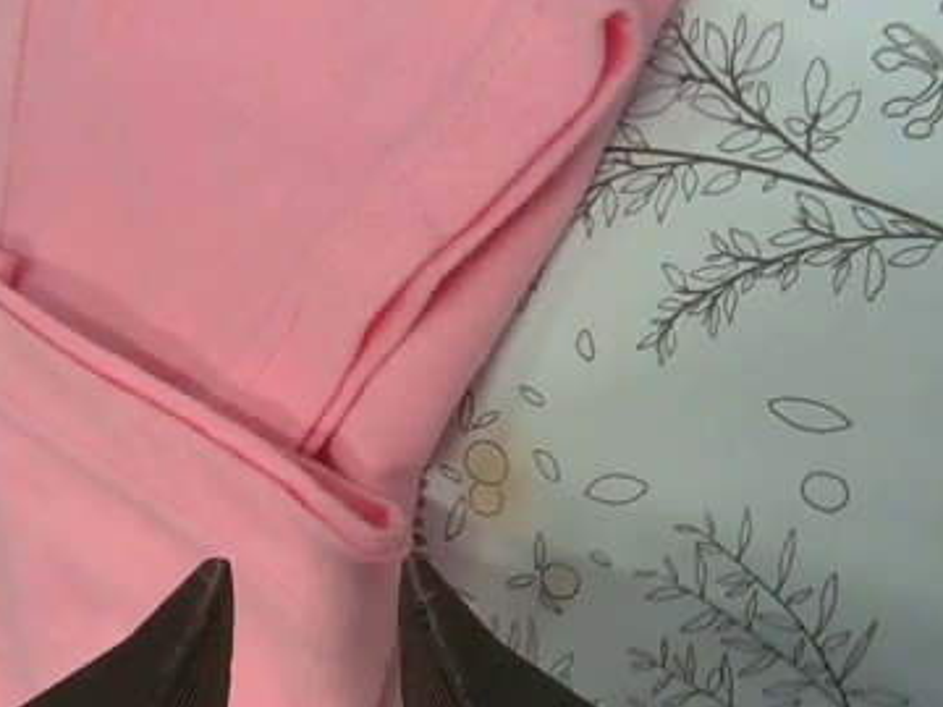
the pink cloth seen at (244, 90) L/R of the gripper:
Left
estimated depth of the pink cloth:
21.4 centimetres
